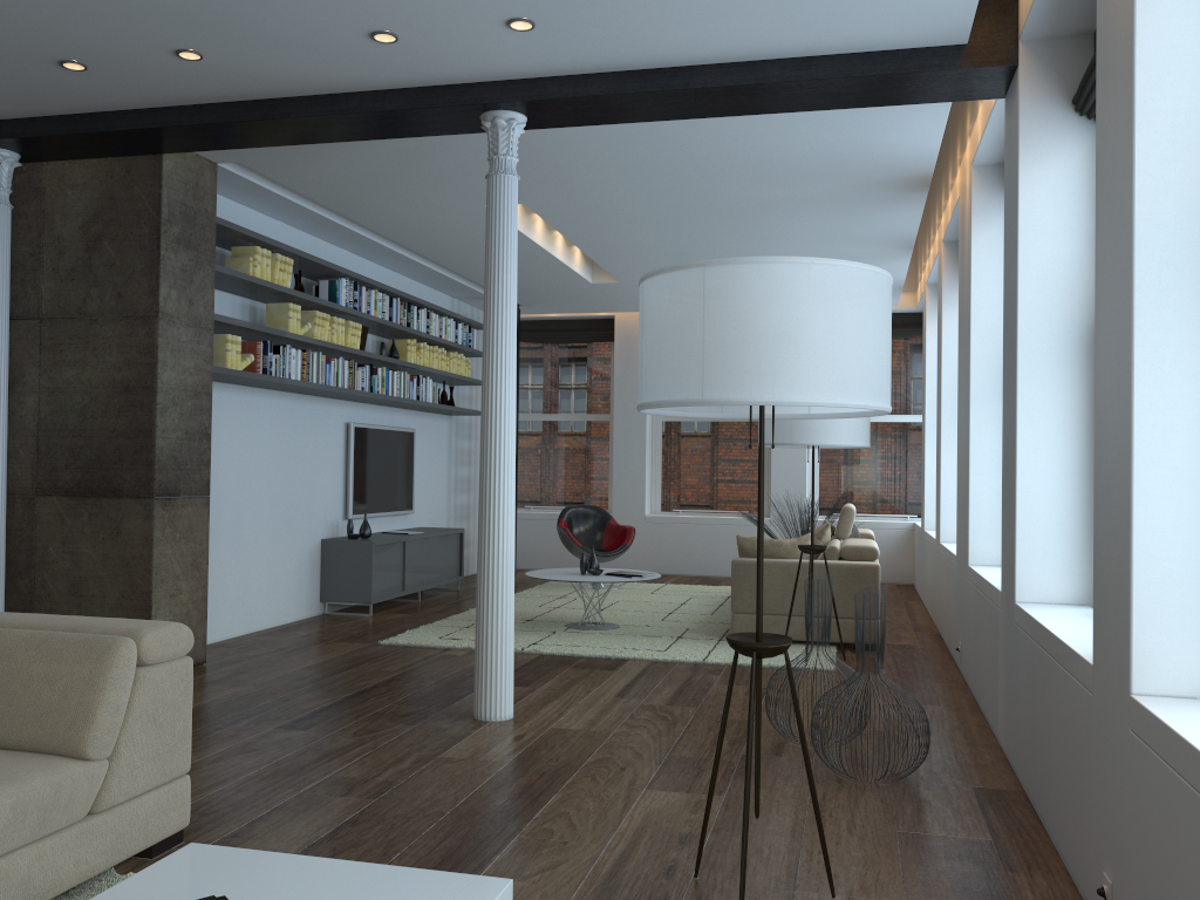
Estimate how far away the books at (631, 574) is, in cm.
775.0
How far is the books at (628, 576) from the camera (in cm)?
773.3
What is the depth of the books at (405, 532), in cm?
927.6
